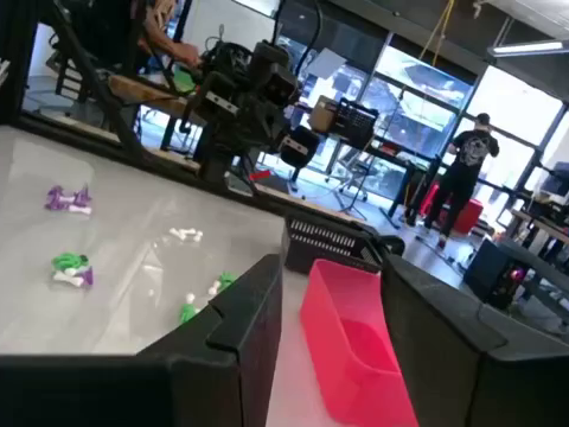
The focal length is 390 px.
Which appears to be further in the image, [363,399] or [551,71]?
[551,71]

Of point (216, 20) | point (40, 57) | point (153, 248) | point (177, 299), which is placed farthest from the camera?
point (216, 20)

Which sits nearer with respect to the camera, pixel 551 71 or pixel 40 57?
pixel 40 57

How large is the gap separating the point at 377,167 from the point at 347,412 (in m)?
4.447

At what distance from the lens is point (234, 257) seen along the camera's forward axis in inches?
20.96

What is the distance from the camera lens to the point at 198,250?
1.685ft

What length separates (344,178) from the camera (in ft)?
15.151

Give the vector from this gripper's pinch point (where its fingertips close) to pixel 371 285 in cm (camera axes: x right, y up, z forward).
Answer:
(9.3, -7.2, 37.3)

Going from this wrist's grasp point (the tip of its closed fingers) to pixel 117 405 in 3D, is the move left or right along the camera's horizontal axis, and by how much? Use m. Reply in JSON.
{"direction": "left", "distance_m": 0.032}

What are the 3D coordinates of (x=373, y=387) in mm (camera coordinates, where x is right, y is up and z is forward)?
(71, -138, 302)

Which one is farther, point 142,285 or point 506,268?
point 506,268

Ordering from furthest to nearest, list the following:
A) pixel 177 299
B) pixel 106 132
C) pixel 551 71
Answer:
pixel 551 71, pixel 106 132, pixel 177 299

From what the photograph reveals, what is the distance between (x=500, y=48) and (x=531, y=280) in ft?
8.824

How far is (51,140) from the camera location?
2.269 feet

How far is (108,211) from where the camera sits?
1.710 ft

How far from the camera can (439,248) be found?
4170mm

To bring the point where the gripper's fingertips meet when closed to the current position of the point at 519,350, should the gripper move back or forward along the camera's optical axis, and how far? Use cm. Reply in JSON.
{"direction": "back", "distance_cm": 5.1}

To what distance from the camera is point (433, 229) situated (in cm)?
453.1

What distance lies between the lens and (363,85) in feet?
14.660

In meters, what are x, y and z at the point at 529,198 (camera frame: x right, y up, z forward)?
(2.455, 0.149, 3.712)

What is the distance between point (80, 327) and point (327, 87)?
4492 millimetres

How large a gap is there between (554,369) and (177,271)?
17.18 inches

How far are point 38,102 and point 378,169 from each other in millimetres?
4119

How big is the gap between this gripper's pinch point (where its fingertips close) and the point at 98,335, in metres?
0.282

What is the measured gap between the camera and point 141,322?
352 millimetres

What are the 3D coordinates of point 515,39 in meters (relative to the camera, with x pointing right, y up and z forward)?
(2.668, 2.009, 4.269)

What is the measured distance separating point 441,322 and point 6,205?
20.01 inches
